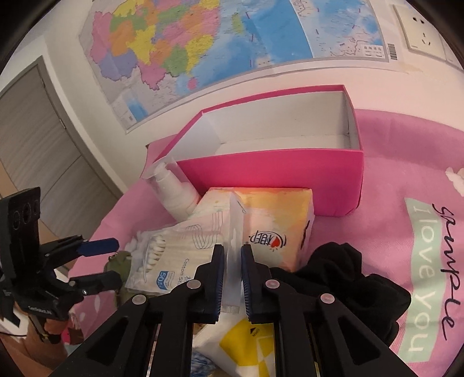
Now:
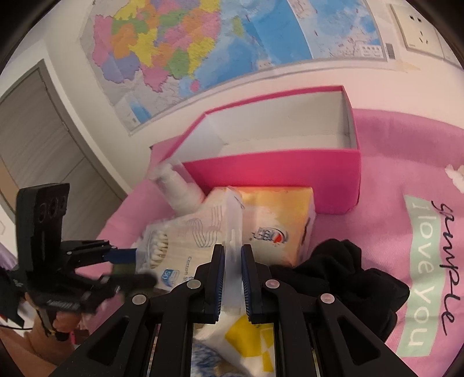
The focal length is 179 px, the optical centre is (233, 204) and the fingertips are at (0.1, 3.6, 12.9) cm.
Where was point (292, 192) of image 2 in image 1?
[290, 194]
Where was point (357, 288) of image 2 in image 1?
[358, 295]
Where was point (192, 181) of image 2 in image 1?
[186, 181]
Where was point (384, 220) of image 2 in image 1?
[385, 224]
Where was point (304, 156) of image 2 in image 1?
[305, 155]
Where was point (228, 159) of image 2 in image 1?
[225, 158]
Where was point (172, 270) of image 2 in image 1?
[167, 271]
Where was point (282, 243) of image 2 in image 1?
[280, 247]
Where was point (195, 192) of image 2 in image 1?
[190, 192]
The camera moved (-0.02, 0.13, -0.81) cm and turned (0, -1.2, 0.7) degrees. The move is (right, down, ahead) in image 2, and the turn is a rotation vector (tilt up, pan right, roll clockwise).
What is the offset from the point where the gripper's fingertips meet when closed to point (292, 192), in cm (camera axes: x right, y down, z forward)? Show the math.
Match in image 1: (290, 194)
Lens distortion: small
Corrected for the turn = (290, 194) rotated by (0, 1.2, -0.7) degrees = (294, 193)
Parallax in x = 294 − 292 = 2 px, too small to triangulate
Depth ≈ 16.9 cm
Right of the camera ≈ 5.8 cm
Down from the camera ≈ -1.2 cm
From the fingertips = (right, down, depth) − fingertips = (5.8, -1.2, 16.9) − (0.1, 3.6, 12.9) = (5.7, -4.8, 4.0) cm
Between the fingers? no
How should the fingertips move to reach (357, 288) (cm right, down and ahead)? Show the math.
Match in image 1: (358, 295)
Lens distortion: too large to triangulate
Depth ≈ 8.1 cm
Right of the camera ≈ 7.6 cm
Down from the camera ≈ 5.1 cm
From the fingertips = (right, down, depth) − fingertips = (7.6, 5.1, 8.1) − (0.1, 3.6, 12.9) = (7.5, 1.5, -4.8) cm
Between the fingers? no
